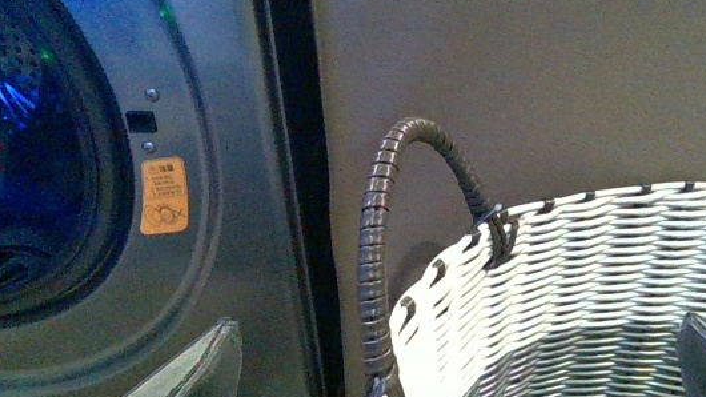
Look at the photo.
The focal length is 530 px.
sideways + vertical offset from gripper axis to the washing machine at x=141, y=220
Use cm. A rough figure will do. left by 21, down by 14
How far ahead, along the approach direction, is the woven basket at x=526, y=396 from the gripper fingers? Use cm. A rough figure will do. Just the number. 22
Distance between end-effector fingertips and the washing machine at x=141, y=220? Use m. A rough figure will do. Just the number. 0.37
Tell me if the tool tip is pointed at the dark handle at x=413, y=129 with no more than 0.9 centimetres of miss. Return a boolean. False
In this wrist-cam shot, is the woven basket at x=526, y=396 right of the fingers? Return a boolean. True
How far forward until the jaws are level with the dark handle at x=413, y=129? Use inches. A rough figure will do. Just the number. 6
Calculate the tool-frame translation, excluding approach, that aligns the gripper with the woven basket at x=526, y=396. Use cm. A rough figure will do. right by 9, down by 27
